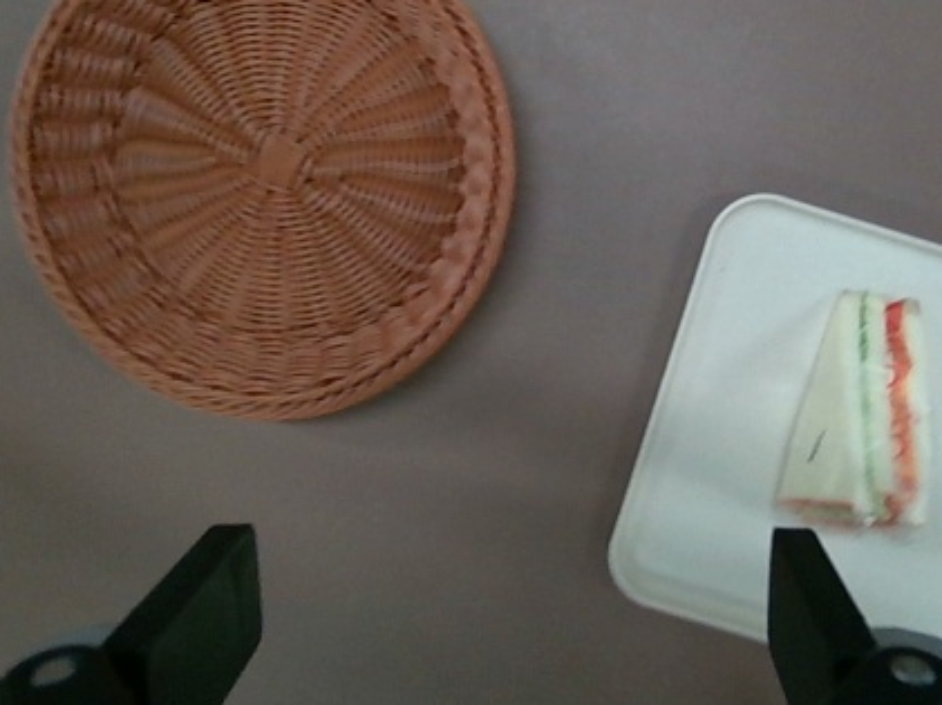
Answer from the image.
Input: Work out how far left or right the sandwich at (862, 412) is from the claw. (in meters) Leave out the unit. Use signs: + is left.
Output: -0.181
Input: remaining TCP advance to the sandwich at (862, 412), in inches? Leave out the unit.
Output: 13.6
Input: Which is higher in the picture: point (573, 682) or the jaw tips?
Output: the jaw tips
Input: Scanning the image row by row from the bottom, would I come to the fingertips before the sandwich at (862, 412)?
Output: yes
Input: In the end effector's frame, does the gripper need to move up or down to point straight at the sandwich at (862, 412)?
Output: down
